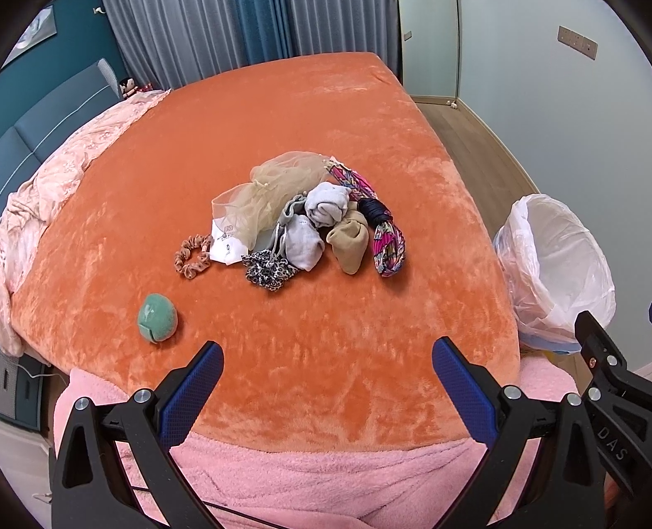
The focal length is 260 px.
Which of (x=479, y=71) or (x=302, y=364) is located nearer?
(x=302, y=364)

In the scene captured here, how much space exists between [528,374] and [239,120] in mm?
871

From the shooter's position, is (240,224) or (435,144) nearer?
(240,224)

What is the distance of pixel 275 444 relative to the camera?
218 millimetres

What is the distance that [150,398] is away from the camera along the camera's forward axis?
2.46 inches

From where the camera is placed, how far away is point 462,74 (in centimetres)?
140.0

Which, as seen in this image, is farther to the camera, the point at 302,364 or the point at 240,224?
the point at 240,224

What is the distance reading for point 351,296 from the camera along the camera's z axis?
295mm

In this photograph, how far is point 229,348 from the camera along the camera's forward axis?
0.273 metres

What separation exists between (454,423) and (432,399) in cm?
4.0

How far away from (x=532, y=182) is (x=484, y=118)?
2.259 feet

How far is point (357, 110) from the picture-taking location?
583 mm

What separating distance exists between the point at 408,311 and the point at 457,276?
0.272ft

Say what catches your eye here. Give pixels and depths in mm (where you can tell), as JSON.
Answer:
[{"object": "pink fleece blanket", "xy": [325, 473], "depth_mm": 197}, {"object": "orange blanket", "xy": [283, 120], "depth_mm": 591}, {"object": "green ball", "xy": [157, 318], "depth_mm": 263}, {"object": "pink quilt", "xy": [55, 174]}, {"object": "pink scrunchie", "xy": [193, 257], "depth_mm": 360}]

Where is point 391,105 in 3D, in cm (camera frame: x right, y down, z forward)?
(18.3, -44.2, 59.4)

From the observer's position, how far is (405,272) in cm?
30.4

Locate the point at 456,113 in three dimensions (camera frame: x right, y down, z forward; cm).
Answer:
(102.4, -119.0, 156.4)

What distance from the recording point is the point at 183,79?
1533 mm
